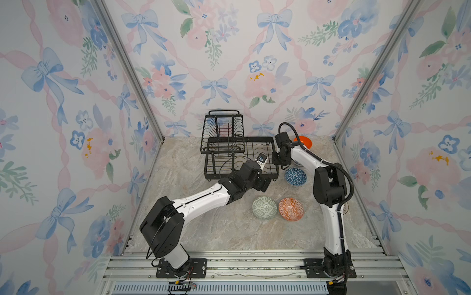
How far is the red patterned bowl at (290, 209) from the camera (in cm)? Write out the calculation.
Endpoints: (282, 217), (298, 201)
True size ~ 10.8 cm
Size in the image = sqrt((298 - 282)**2 + (217 - 201)**2) = 23 px
Focal length ~ 180 px
Depth = focal length * true size / size in the image = 180 * 10.8 / 23 = 84.5 cm
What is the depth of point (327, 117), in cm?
113.6
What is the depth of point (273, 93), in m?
1.013
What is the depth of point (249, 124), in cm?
118.3
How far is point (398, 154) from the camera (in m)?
0.780
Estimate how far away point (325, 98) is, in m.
1.037
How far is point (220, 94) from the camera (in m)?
1.019
